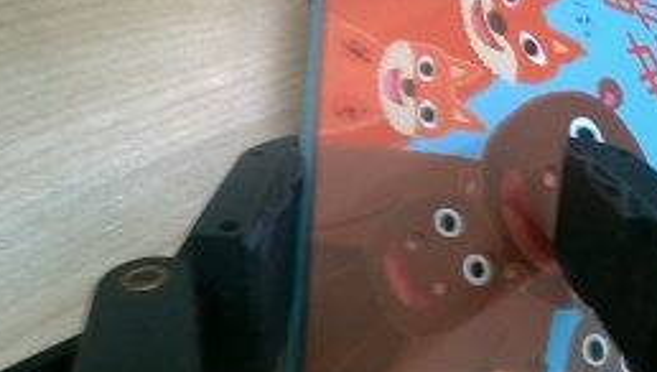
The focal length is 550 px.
Measured from the camera, the spot at pixel <597, 16> sits behind the spot at pixel <558, 289> by 1.0 inches.
Measured from the camera, the spot at pixel <253, 75> sits behind the spot at pixel <452, 365> by 1.1 inches.
From where the picture was taken, the spot at pixel <375, 14> is about 4.0 inches away.
